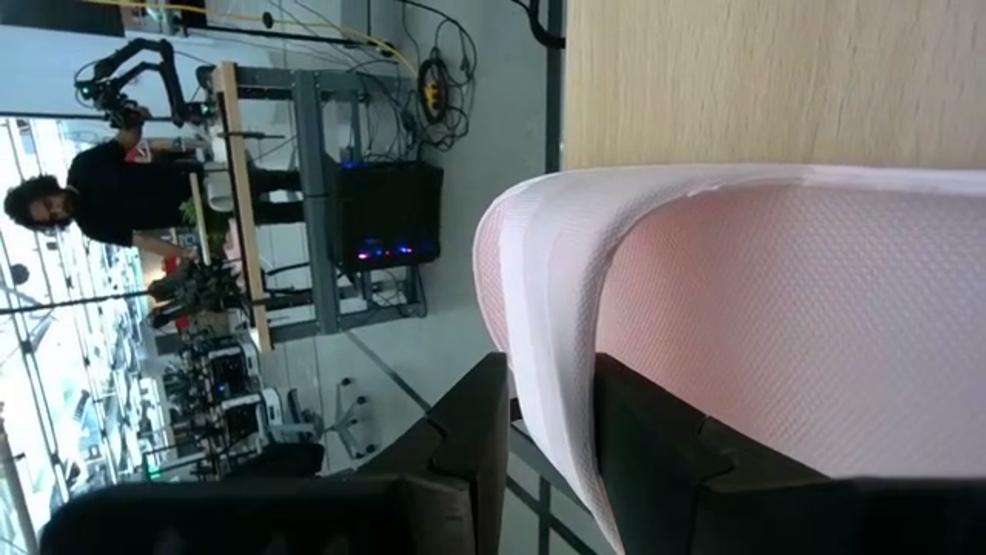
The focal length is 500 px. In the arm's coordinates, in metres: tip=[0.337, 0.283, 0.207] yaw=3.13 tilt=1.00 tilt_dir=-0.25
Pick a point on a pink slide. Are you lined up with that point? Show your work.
Pink slide: at (775, 284)
Spot straight below the gripper: (720, 328)
Gap right in the picture ≈ 0.020 m
Gap up in the picture ≈ 0.016 m
Picture right, in the arm's axes = (cos(yaw), sin(yaw)) = (cos(3.13), sin(3.13)) = (-1.000, 0.012)
Picture up, in the arm's axes = (-sin(yaw), cos(yaw)) = (-0.012, -1.000)
Move = gap right * picture right + gap up * picture up = 0.020 * (-1.000, 0.012) + 0.016 * (-0.012, -1.000) = (-0.020, -0.016) m
Goal = tip + move = (0.337, 0.283) + (-0.020, -0.016) = (0.317, 0.267) m
Length of the move = sqrt((-0.020)^2 + (-0.016)^2) = 0.026 m
Lined up (within 0.02 m)? 0.026 >= 0.02, so no
